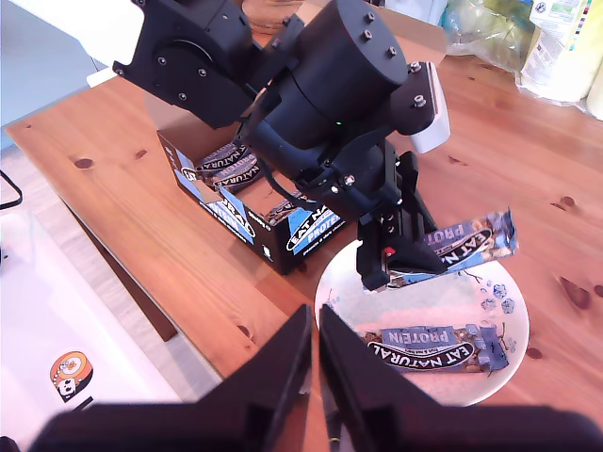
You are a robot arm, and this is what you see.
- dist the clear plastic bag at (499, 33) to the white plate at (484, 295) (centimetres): 48
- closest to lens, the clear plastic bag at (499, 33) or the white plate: white plate
